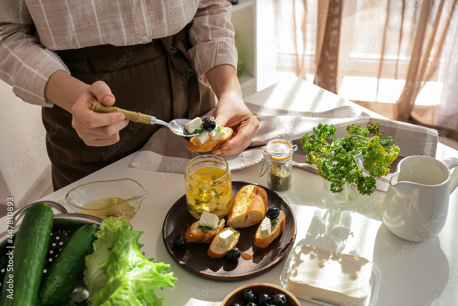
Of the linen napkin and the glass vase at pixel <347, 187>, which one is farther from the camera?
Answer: The linen napkin is further.
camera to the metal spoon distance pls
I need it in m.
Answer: Maybe 0.880 m.
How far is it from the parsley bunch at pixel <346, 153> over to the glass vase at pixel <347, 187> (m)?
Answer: Best guess: 0.116 m.
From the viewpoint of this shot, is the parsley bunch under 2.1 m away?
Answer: yes
